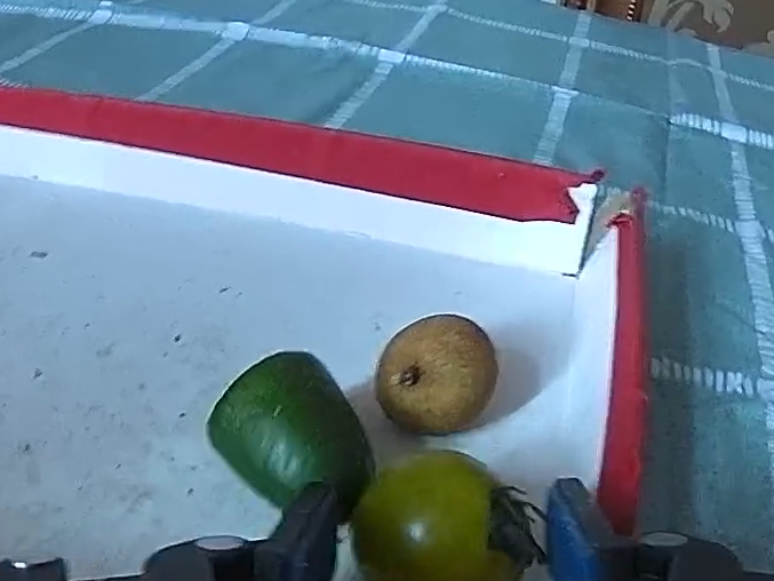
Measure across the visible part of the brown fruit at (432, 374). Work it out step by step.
True size: about 2.9 cm
Opposite edges: (375, 374), (497, 374)
Size in pixels = 497 - 375 = 122 px
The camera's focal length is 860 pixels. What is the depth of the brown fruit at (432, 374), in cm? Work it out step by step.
Distance = focal length * true size / size in pixels = 860 * 2.9 / 122 = 20.4 cm
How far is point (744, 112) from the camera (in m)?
0.44
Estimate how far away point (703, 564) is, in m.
0.09
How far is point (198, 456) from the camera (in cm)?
19.7
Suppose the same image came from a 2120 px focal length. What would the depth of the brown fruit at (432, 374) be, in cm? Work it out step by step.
Distance = focal length * true size / size in pixels = 2120 * 2.9 / 122 = 50.4 cm
